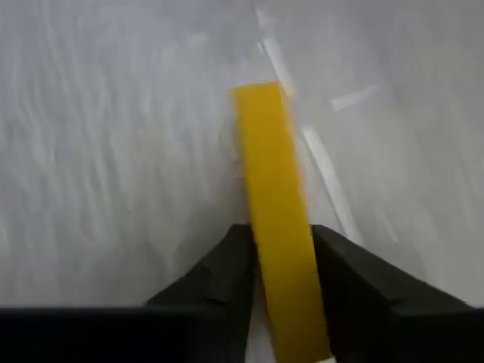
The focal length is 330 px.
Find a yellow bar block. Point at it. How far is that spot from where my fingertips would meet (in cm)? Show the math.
Where the fingertips would meet: at (278, 237), depth ≈ 10.9 cm
Yellow bar block: at (267, 141), depth ≈ 9.1 cm
Ahead = object depth - fingertip depth = 9.1 - 10.9 = -1.8 cm
Right of the fingertips ≈ -0.5 cm
Down from the fingertips ≈ -3.0 cm
Distance = √(ahead² + right² + down²) = √((-1.8)² + (-0.5)² + (-3.0)²) = 3.5 cm
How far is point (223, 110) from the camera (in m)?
0.111
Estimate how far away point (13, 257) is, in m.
0.105
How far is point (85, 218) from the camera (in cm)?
10.6
